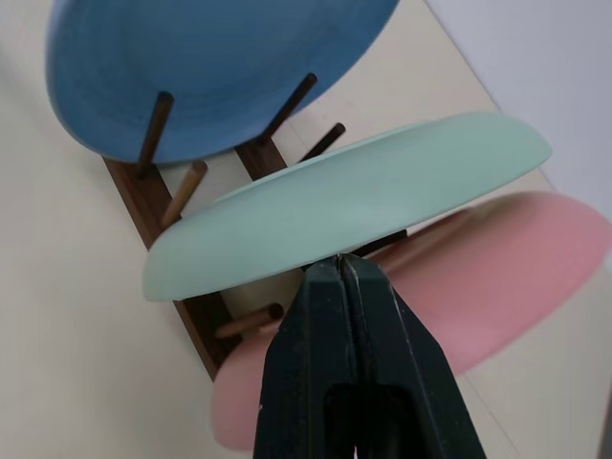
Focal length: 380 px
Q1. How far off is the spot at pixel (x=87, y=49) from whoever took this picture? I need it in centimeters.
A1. 14.8

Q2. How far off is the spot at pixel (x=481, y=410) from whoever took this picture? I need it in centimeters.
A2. 31.5

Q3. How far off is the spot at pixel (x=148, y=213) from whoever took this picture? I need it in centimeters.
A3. 22.7

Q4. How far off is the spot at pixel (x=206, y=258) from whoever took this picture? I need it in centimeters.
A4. 11.5

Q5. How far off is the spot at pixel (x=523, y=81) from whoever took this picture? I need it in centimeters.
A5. 48.2

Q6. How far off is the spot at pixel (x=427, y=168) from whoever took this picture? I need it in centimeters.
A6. 10.6

